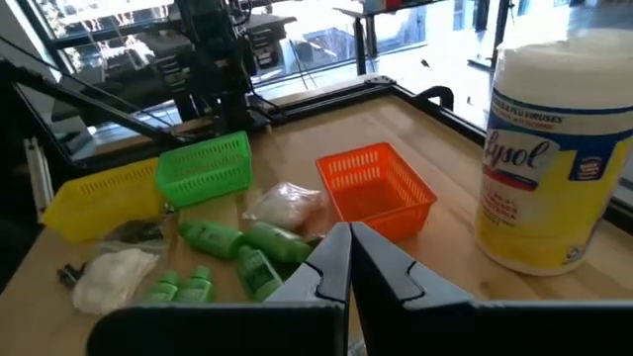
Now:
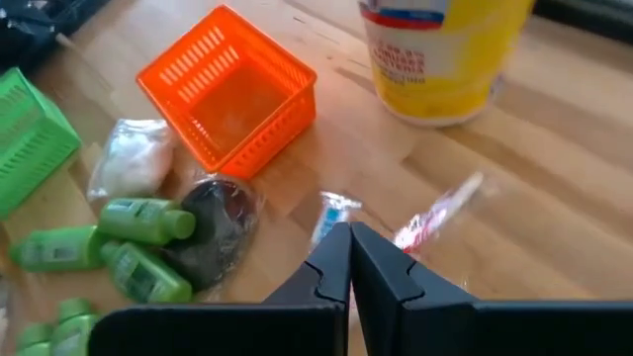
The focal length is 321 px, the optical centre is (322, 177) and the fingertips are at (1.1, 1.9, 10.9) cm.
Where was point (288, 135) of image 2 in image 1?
[395, 234]
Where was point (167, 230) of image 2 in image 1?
[292, 252]
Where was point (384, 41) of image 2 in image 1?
[492, 190]
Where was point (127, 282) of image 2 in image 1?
[249, 272]
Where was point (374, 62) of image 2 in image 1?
[480, 205]
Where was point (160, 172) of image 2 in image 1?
[300, 219]
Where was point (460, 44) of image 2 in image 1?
[546, 207]
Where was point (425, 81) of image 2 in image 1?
[515, 226]
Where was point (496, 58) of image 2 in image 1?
[575, 228]
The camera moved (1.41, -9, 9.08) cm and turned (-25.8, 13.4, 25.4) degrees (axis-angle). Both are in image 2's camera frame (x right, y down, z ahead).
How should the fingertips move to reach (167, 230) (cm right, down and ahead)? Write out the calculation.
Match in image 1: (292, 252)
Lens distortion: small
Corrected for the turn = (292, 252) rotated by (25.8, -13.4, -25.4) degrees = (220, 132)
Parallax in y = 132 - 230 = -98 px
Pixels from centre = 132 - 177 = -45 px
Depth = (focal length * move down - pixels from centre * move ahead) / parallax = (321 * (-9) - (-45) * 9.08) / (-98) = (-2889 - (-408.6)) / (-98) = -2480.4 / (-98) = 25.3 cm
Right of the camera = (x - centre x) * depth / focal length = (167 - 322) * 25.3 / 321 = -12.2 cm
Down from the camera = (y - centre y) * depth / focal length = (230 - 177) * 25.3 / 321 = 4.2 cm
From the fingertips = (right, down, depth) - fingertips = (-12.2, 4.2, 25.3) - (1.1, 1.9, 10.9) = (-13.3, 2.3, 14.4) cm
Between the fingers? no
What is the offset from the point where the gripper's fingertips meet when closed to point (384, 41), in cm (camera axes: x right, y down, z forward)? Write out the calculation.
Match in image 1: (492, 190)
Lens distortion: small
Corrected for the turn = (492, 190) rotated by (25.8, -13.4, -25.4) degrees = (378, -17)
Parallax in y = -17 - 41 = -58 px
Pixels from centre = -17 - 177 = -194 px
Depth = (focal length * move down - pixels from centre * move ahead) / parallax = (321 * (-9) - (-194) * 9.08) / (-58) = (-2889 - (-1761.52)) / (-58) = -1127.48 / (-58) = 19.4 cm
Right of the camera = (x - centre x) * depth / focal length = (384 - 322) * 19.4 / 321 = 3.7 cm
Down from the camera = (y - centre y) * depth / focal length = (41 - 177) * 19.4 / 321 = -8.2 cm
From the fingertips = (right, down, depth) - fingertips = (3.7, -8.2, 19.4) - (1.1, 1.9, 10.9) = (2.6, -10.1, 8.5) cm
Between the fingers? no
